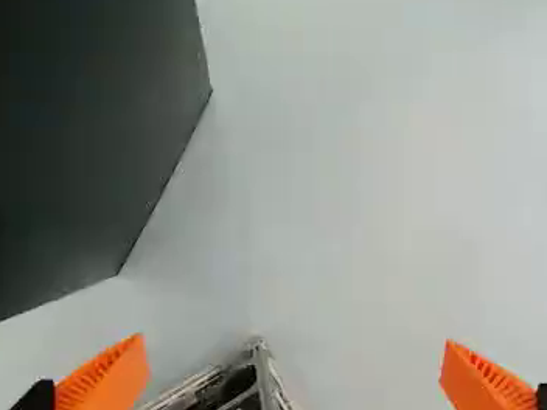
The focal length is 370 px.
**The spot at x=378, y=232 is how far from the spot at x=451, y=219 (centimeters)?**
About 19.6 centimeters, straight-line.

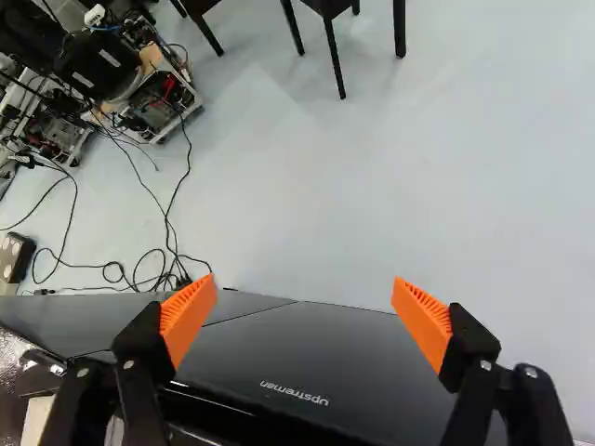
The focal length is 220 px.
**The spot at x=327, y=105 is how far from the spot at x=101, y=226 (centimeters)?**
About 165.0 centimeters, straight-line.

